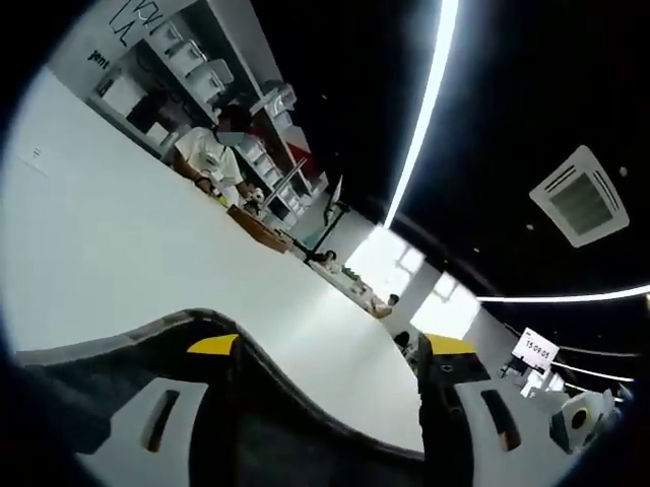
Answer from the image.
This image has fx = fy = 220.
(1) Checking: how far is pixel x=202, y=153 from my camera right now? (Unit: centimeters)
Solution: 112.2
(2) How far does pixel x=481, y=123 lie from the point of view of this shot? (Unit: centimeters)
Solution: 150.8
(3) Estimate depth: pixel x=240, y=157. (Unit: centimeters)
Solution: 247.4
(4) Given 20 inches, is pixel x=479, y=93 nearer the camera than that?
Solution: No.
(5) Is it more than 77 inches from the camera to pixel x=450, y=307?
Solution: Yes.
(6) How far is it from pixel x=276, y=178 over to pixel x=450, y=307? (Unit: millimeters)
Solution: 5152
